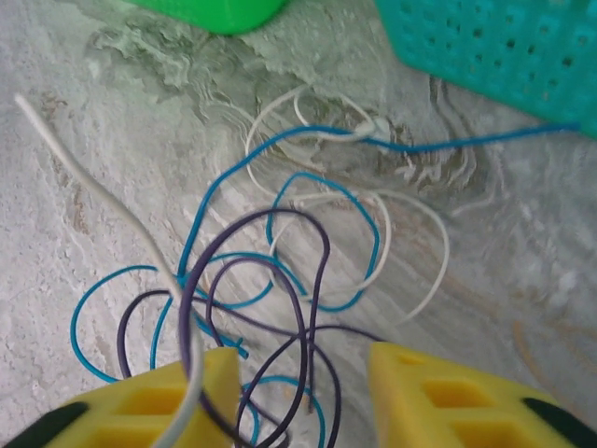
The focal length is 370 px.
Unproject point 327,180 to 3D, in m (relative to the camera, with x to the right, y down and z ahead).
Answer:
(0.014, -0.021, 0.179)

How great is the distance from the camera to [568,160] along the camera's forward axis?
15.8 centimetres

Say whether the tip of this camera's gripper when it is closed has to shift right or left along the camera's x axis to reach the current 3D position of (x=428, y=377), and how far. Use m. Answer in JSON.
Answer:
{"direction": "right", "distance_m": 0.025}

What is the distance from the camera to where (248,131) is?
200mm

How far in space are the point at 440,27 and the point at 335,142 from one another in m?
0.067

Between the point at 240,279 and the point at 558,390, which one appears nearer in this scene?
the point at 558,390

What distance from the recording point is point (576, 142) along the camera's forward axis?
16.0 cm

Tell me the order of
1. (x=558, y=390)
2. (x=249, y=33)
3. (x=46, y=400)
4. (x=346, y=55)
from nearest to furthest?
(x=558, y=390), (x=46, y=400), (x=346, y=55), (x=249, y=33)

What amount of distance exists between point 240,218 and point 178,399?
0.378ft

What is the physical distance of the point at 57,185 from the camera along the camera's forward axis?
21.5cm

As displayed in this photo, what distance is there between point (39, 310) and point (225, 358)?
0.156 m

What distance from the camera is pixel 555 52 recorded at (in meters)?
0.123

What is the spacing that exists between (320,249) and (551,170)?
0.351 ft

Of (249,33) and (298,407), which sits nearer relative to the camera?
(298,407)

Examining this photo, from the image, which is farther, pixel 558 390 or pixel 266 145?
pixel 266 145

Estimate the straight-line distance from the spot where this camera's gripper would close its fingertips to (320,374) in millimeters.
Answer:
59

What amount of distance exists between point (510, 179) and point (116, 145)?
21.3cm

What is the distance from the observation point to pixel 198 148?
0.203 m

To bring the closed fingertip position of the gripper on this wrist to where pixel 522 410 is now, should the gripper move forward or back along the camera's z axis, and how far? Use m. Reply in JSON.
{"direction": "back", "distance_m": 0.033}

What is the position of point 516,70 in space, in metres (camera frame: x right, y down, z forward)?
(0.086, -0.061, 0.143)

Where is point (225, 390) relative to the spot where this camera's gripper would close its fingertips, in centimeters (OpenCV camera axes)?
(-1.7, 0.1, -1.3)

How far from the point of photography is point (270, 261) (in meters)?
0.168

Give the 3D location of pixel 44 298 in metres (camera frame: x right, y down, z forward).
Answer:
(-0.133, 0.038, 0.187)

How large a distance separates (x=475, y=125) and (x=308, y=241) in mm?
97

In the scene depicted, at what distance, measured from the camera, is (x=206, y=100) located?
0.708ft

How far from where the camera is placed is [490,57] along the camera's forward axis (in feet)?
0.473

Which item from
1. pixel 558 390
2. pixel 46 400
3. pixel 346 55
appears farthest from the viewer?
pixel 346 55
